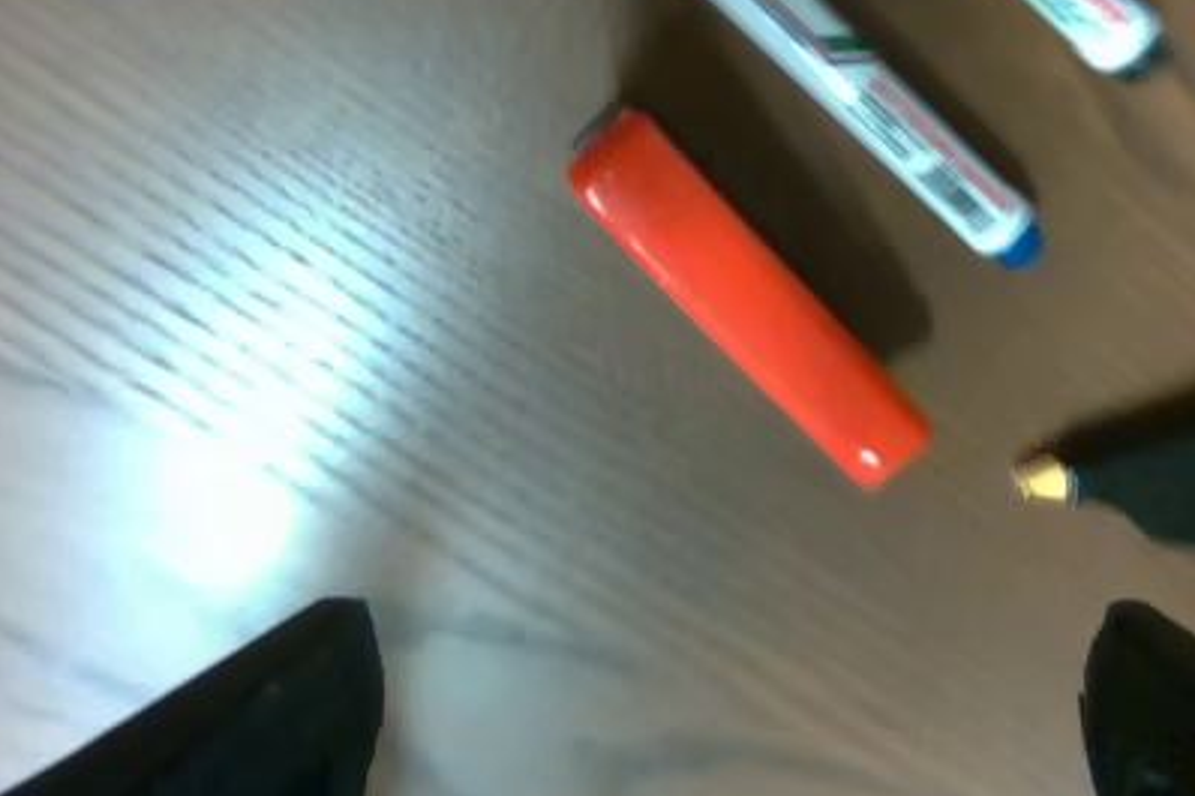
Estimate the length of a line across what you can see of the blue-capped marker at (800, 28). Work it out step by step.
Real size ≈ 1.4 cm
Edge pixels: (773, 56), (824, 5)
Size in pixels = √((824 - 773)² + (56 - 5)²) = 72 px
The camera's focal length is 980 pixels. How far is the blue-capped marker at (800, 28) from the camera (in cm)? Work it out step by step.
Distance from the camera = focal length × real size / size in pixels = 980 × 1.4 / 72 = 19.1 cm
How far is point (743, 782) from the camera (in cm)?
28.4
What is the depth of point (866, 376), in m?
0.210
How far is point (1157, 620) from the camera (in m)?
0.086
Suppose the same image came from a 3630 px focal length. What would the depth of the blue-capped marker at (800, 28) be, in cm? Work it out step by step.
Distance from the camera = focal length × real size / size in pixels = 3630 × 1.4 / 72 = 70.6 cm
